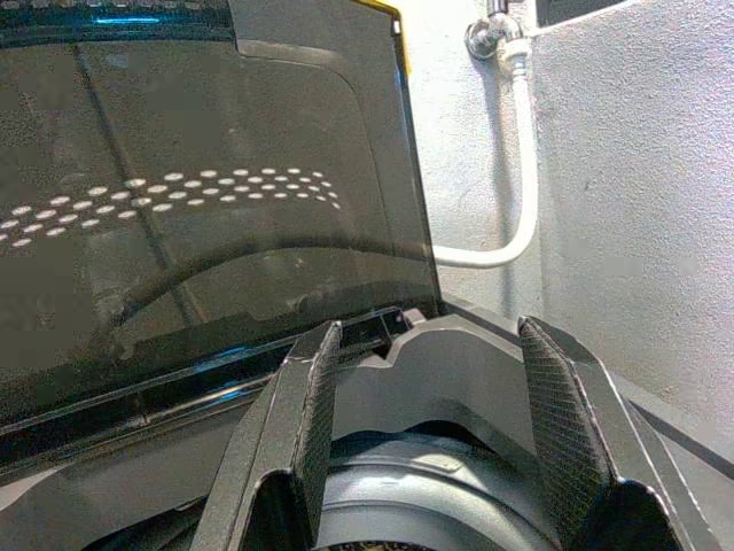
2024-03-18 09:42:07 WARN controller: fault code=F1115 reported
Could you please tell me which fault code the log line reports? The log line reports fault code F1115.
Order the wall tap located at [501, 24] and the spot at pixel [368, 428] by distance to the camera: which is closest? spot at pixel [368, 428]
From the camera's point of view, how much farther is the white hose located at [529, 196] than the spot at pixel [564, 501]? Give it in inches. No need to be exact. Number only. 19
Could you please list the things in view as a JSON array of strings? ["gripper fingers", "top-loading washing machine", "tinted lid", "drum opening", "white hose", "metal tap", "walls"]
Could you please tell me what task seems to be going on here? The open gripper seems to be reaching over or into an open washing machine, perhaps to load or unload it.
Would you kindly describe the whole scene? A gripper with two dark, textured fingers is held over an open top-loading washing machine. Its tinted see-through lid, with a pattern of pale oval dots, is raised on the left. Behind it, a white hose hangs from a metal tap near the corner of two pale walls.
